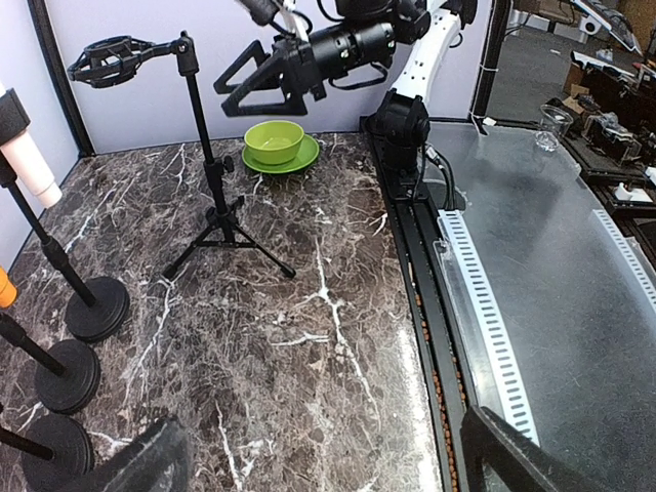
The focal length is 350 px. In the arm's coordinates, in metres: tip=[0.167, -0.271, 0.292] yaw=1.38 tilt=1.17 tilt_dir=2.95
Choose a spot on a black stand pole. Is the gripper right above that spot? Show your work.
Black stand pole: at (67, 378)
Where the gripper would land: (326, 490)
Offset right in the picture ≈ -0.332 m
Offset up in the picture ≈ 0.093 m
Picture right, in the arm's axes = (cos(yaw), sin(yaw)) = (cos(1.38), sin(1.38)) = (0.190, 0.982)
Picture up, in the arm's axes = (-sin(yaw), cos(yaw)) = (-0.982, 0.190)
Move = offset right * picture right + offset up * picture up = -0.332 * (0.190, 0.982) + 0.093 * (-0.982, 0.190) = (-0.154, -0.308) m
Target = tip + move = (0.167, -0.271) + (-0.154, -0.308) = (0.013, -0.579) m
Distance to move = sqrt((-0.154)^2 + (-0.308)^2) = 0.344 m
Lined up (within 0.02 m)? 0.344 >= 0.02, so no
